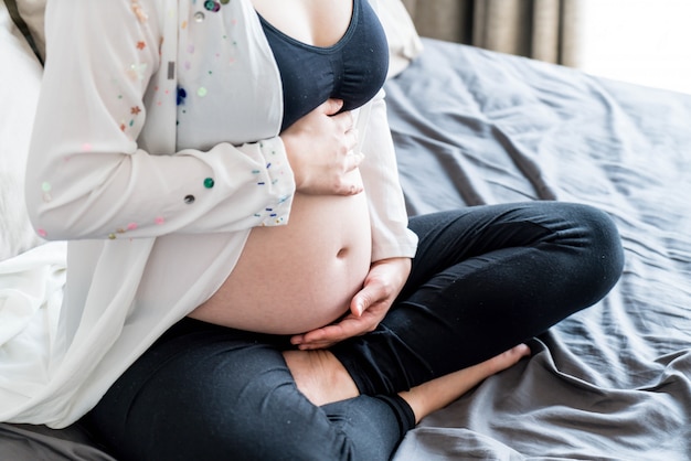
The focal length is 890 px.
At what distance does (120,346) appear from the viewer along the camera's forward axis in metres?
1.04

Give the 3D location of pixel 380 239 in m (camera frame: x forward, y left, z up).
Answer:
(1.24, -0.05, -0.01)

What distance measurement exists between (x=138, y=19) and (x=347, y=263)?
42 cm

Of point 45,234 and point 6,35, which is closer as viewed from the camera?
point 45,234

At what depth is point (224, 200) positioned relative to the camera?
37.9 inches

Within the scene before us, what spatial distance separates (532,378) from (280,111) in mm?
520

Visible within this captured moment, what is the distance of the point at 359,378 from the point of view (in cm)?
113

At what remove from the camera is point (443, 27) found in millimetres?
2908

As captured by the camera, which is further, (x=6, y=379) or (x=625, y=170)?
(x=625, y=170)

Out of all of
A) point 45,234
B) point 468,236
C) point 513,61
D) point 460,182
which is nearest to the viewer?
point 45,234

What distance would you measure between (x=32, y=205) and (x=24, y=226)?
0.43 m

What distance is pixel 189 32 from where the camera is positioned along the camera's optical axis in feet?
3.06

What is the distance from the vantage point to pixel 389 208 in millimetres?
1271

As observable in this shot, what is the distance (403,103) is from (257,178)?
1.05 m

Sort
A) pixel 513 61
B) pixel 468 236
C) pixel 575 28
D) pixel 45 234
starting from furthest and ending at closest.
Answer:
pixel 575 28
pixel 513 61
pixel 468 236
pixel 45 234

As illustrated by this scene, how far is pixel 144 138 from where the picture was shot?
97 cm

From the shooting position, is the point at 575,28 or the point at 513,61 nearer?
the point at 513,61

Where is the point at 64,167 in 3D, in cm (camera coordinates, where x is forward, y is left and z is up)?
(89, 28, 6)

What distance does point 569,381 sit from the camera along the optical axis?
1194 millimetres

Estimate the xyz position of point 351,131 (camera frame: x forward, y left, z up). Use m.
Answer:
(1.16, -0.01, 0.13)

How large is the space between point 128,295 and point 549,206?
2.16 feet

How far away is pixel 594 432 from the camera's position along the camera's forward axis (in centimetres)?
111

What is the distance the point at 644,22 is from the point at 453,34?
1.95ft
